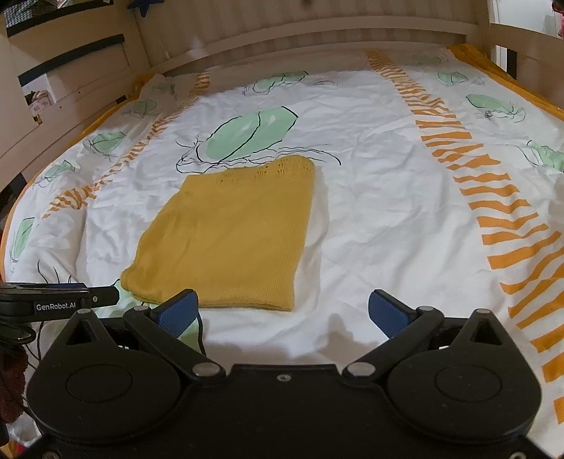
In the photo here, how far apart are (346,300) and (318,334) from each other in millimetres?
37

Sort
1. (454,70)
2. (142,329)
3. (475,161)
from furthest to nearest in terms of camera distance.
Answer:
(454,70) → (475,161) → (142,329)

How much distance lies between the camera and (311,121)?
518mm

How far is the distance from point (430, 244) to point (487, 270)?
0.065 meters

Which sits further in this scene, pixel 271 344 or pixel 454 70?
pixel 454 70

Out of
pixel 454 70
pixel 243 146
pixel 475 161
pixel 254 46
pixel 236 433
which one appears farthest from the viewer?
pixel 254 46

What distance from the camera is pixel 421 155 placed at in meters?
0.346

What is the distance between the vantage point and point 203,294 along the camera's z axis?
22.2 centimetres

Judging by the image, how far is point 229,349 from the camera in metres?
0.190

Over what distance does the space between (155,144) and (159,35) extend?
1.016m

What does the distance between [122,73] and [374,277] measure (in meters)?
1.541

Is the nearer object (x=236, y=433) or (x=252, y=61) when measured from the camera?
(x=236, y=433)

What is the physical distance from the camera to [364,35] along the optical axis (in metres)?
0.953

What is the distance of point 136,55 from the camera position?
3.552ft

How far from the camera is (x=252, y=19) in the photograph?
99.0 centimetres

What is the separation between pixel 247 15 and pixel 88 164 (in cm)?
102.3

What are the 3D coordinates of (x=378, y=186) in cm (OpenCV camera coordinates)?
(11.6, -5.6, 31.0)

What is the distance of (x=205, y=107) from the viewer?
832 mm

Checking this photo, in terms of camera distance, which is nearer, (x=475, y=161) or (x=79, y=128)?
(x=475, y=161)

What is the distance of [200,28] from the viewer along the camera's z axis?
3.404ft

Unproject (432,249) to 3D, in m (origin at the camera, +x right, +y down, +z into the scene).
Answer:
(0.139, 0.016, 0.220)

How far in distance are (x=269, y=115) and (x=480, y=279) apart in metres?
0.564

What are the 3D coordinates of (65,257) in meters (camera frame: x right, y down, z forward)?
(-0.350, 0.040, 0.308)
